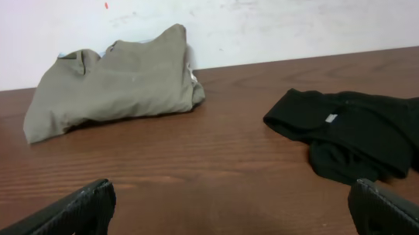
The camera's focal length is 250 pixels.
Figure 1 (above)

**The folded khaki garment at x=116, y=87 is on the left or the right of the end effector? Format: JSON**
{"value": "left"}

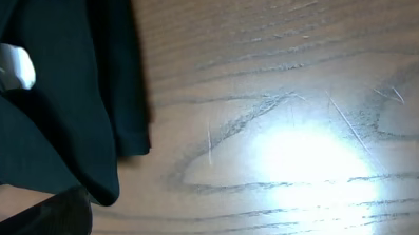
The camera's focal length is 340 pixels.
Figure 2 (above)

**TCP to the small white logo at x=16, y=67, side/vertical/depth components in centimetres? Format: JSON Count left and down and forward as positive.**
{"left_cm": 14.2, "down_cm": -0.2, "forward_cm": 11.3}

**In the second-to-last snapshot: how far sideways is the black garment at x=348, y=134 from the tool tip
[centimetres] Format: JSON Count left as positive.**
{"left_cm": -14.7}

